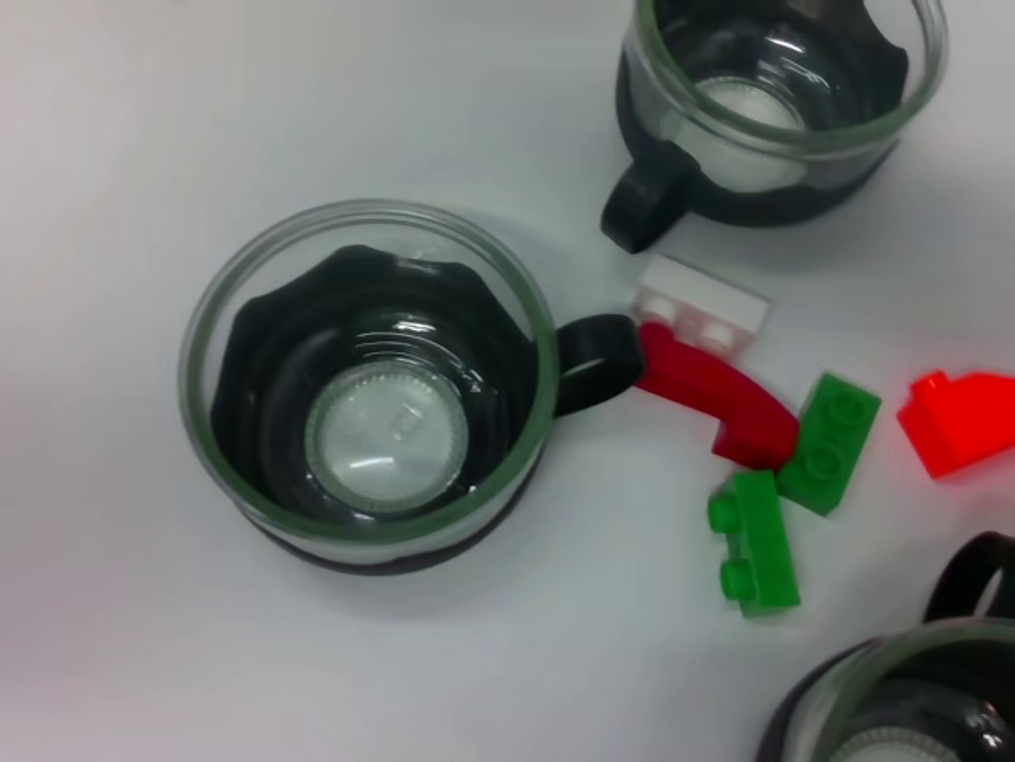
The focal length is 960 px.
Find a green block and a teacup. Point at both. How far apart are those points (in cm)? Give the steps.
Green block: at (760, 542), depth ≈ 22.6 cm
Teacup: at (373, 389), depth ≈ 24.3 cm
Offset in the image plane ≈ 10.0 cm
Depth offset = 24.3 - 22.6 = 1.7 cm
Straight-line distance = sqrt(offset in the image plane^2 + depth offset^2) = sqrt(10.0^2 + 1.7^2) = 10.1 cm
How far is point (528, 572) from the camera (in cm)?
23.1
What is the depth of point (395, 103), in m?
0.28
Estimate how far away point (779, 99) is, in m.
0.28
